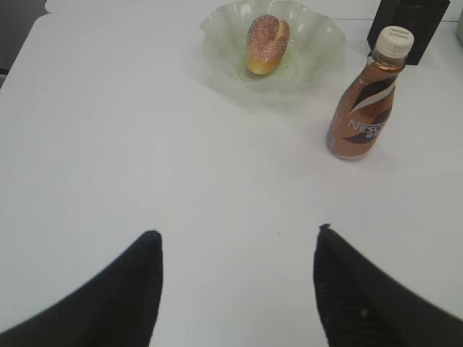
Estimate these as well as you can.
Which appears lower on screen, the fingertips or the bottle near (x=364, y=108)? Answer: the fingertips
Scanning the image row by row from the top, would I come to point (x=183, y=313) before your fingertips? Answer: no
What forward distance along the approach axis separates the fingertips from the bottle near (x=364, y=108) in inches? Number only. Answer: 11.1
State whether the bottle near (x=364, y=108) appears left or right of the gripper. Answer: right
